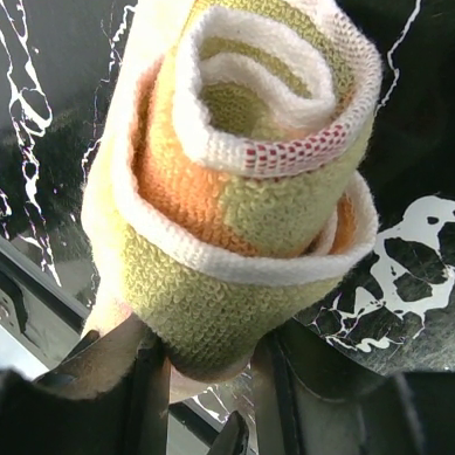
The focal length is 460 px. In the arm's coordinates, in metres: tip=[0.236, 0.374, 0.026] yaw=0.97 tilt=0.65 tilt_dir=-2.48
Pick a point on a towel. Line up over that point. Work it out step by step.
Towel: at (229, 213)
Where the gripper would land: (245, 256)
Offset right in the image ≈ 0.026 m, after correcting for the viewing angle (in raw pixels, the point is left of the landing spot)
Offset up in the image ≈ 0.061 m
Image right, in the arm's axes = (cos(yaw), sin(yaw)) = (cos(0.97), sin(0.97)) = (0.565, 0.825)
Image up, in the arm's axes = (-sin(yaw), cos(yaw)) = (-0.825, 0.565)
Move = offset right * image right + offset up * image up = 0.026 * (0.565, 0.825) + 0.061 * (-0.825, 0.565) = (-0.036, 0.056) m
Goal = tip + move = (0.236, 0.374) + (-0.036, 0.056) = (0.200, 0.430) m
Distance to move = sqrt((-0.036)^2 + 0.056^2) = 0.067 m
Lined up already (within 0.02 m)? 0.067 >= 0.02, so no
